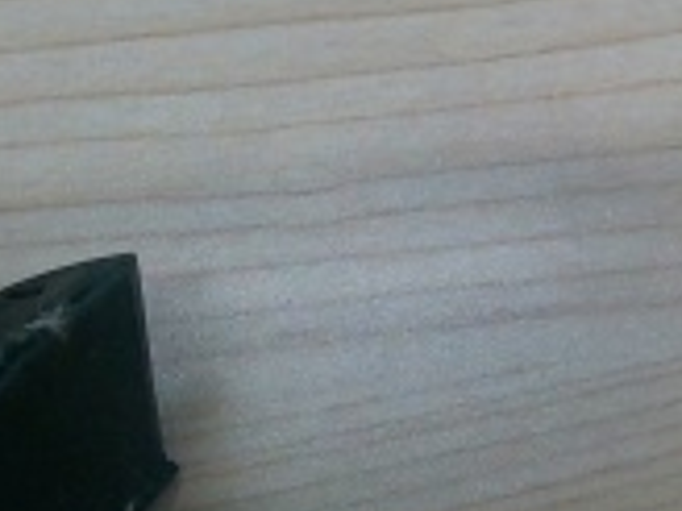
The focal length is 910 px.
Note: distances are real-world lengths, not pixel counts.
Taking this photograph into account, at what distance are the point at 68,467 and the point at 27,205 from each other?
0.192 feet

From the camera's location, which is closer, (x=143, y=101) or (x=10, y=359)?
(x=10, y=359)

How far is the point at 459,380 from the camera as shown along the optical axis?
10.8 centimetres

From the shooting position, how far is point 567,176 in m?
0.12

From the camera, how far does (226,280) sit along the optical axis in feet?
0.39

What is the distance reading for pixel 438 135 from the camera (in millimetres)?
122

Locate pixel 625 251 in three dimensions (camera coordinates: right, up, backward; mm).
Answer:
(36, 1, -111)

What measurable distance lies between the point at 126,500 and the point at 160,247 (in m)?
0.04

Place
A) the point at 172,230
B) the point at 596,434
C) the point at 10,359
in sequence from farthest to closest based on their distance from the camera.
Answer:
the point at 172,230
the point at 596,434
the point at 10,359

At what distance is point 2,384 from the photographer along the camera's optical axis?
0.233 ft

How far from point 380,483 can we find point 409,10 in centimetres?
6.8

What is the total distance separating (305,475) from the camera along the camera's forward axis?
106mm

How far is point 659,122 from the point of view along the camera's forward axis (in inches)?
4.62

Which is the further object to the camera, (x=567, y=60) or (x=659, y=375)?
(x=567, y=60)

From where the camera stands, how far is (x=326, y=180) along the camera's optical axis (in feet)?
0.40

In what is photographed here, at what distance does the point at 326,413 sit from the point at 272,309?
0.050 feet

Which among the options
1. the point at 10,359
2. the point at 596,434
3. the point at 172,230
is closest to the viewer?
the point at 10,359

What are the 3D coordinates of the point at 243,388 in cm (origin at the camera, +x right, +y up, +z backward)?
(-1.1, -1.6, -11.2)

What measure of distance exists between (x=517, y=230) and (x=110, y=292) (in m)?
0.05

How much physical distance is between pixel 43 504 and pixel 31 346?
1.2 cm

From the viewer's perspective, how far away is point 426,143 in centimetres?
12.2

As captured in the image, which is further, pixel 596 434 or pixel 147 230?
pixel 147 230

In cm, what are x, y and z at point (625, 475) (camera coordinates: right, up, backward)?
(3.3, -2.5, -9.9)
